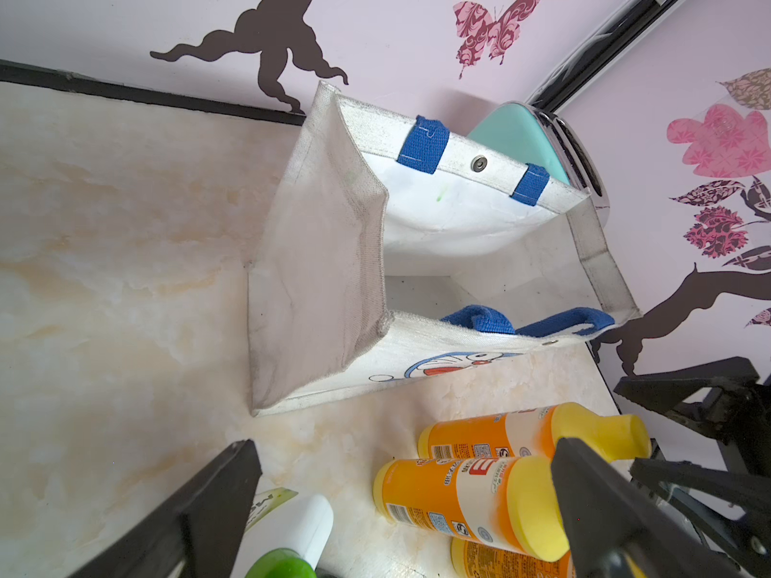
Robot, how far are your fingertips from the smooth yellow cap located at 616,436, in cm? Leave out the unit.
22.1
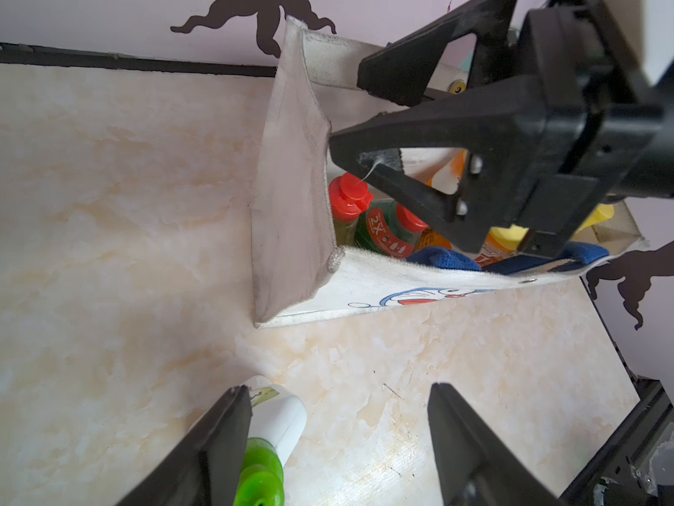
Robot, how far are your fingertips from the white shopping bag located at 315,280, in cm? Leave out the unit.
7.5
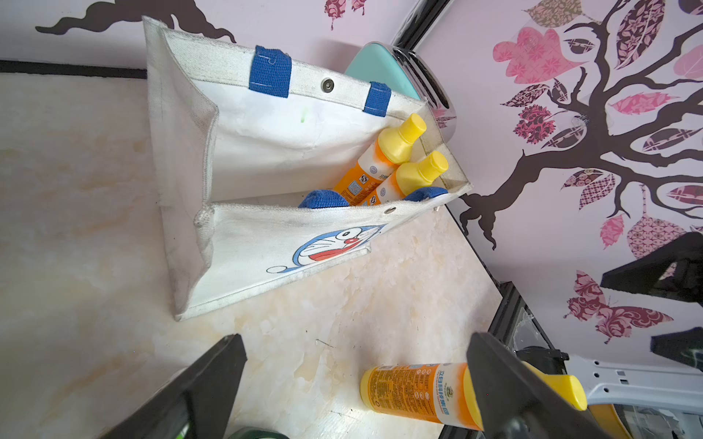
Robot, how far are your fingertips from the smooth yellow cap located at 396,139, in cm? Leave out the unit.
27.7
